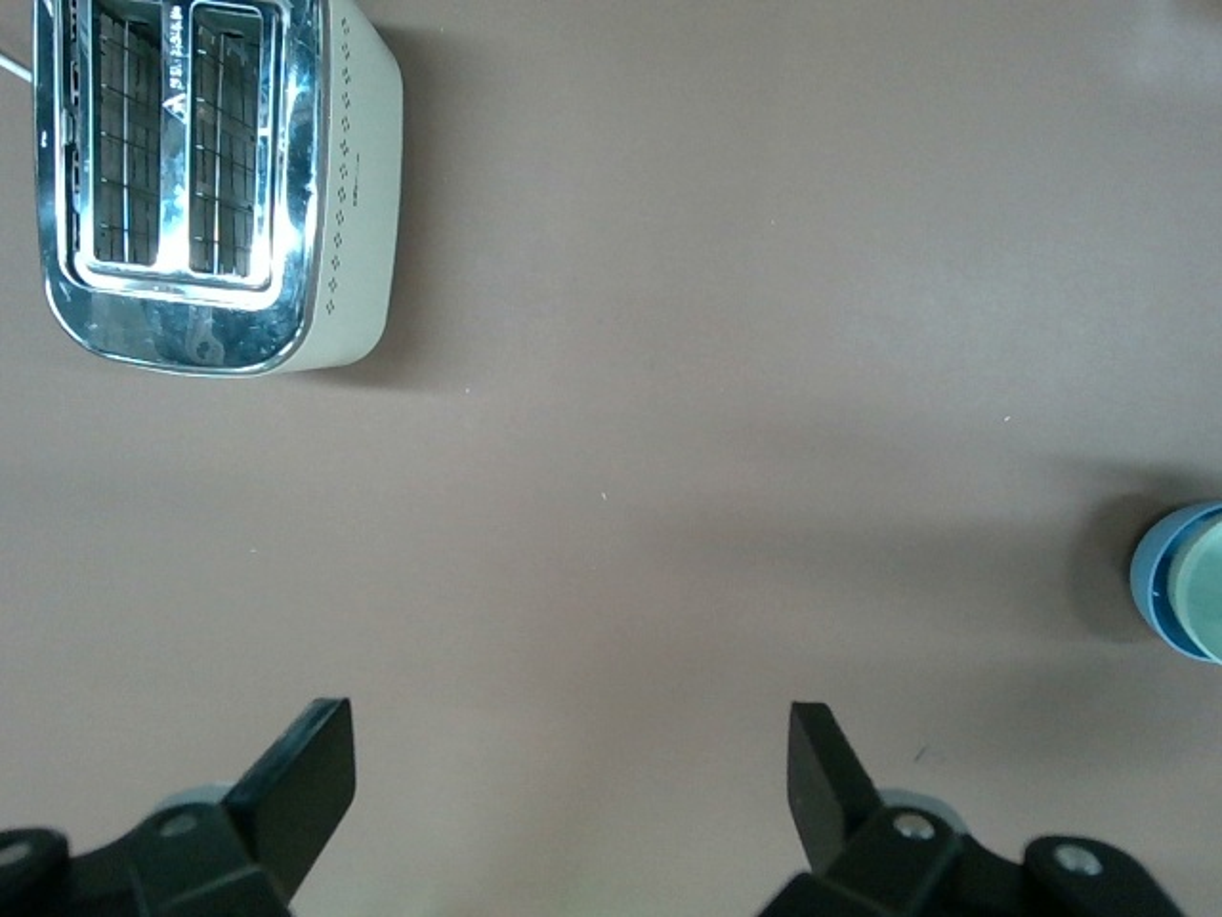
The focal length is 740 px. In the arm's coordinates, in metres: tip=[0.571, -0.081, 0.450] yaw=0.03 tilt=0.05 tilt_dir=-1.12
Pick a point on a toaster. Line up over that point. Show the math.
Toaster: at (218, 138)
Spot straight below the gripper: (594, 470)
Offset right in the image ≈ -0.213 m
Offset up in the image ≈ 0.224 m
Image right, in the arm's axes = (cos(yaw), sin(yaw)) = (cos(0.03), sin(0.03)) = (1.000, 0.030)
Image up, in the arm's axes = (-sin(yaw), cos(yaw)) = (-0.030, 1.000)
Move = offset right × image right + offset up × image up = -0.213 × (1.000, 0.030) + 0.224 × (-0.030, 1.000) = (-0.220, 0.218) m
New position = tip + move = (0.571, -0.081) + (-0.220, 0.218) = (0.351, 0.137) m
Distance to move = √((-0.220)² + 0.218²) = 0.310 m
Lined up before moving (within 0.02 m)? 0.310 ≥ 0.02, so no
